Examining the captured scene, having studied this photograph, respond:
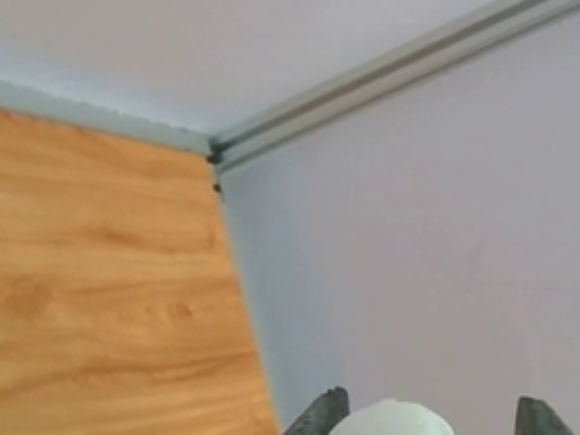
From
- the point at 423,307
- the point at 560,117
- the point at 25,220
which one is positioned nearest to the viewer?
the point at 25,220

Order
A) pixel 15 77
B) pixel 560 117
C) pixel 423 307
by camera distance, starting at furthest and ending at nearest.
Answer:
pixel 423 307 > pixel 560 117 > pixel 15 77

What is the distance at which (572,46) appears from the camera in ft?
2.544

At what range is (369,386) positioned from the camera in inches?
33.64

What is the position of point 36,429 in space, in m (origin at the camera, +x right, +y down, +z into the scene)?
(-0.164, 0.140, 0.608)

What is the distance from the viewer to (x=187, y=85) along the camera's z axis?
819 mm

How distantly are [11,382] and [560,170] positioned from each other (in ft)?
1.546

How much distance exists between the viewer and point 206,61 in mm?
781

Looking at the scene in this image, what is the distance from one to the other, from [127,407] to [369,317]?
0.271 meters

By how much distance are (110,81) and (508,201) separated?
0.352 metres

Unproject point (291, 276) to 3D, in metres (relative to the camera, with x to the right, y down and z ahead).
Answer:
(0.003, 0.060, 0.914)

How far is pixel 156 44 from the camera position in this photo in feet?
2.412

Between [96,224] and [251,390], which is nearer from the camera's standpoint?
[96,224]

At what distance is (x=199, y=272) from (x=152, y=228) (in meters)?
0.061

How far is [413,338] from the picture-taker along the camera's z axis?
834mm

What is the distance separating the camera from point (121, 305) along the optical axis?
716 millimetres

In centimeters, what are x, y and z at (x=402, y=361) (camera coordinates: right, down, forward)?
(10.7, 13.6, 83.8)

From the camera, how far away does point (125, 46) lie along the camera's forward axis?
2.391 feet

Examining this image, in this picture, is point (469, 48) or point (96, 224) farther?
point (469, 48)

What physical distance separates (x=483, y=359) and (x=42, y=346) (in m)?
0.377

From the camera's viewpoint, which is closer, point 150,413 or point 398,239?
point 150,413

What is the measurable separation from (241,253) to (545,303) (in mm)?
329

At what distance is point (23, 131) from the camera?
0.706m
